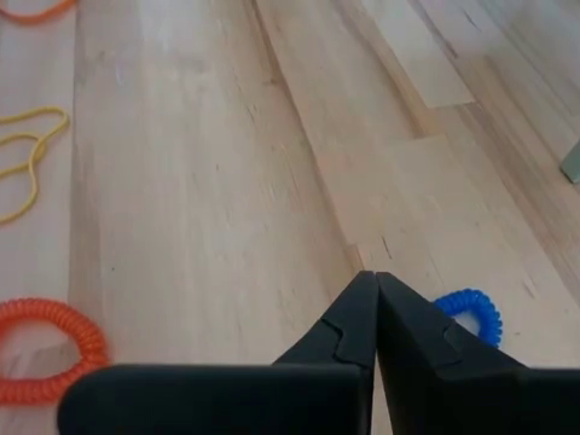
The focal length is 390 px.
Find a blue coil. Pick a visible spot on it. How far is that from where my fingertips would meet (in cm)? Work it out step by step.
Where the fingertips would meet: pixel (381, 286), depth ≈ 10.9 cm
Blue coil: pixel (469, 300), depth ≈ 19.7 cm
Ahead = object depth - fingertip depth = 19.7 - 10.9 = 8.8 cm
Right of the fingertips ≈ 5.3 cm
Down from the fingertips ≈ 2.2 cm
Total distance = sqrt(ahead^2 + right^2 + down^2) = sqrt(8.8^2 + 5.3^2 + 2.2^2) = 10.5 cm
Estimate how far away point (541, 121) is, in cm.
29.0
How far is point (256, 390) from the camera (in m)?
0.034
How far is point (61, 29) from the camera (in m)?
0.285
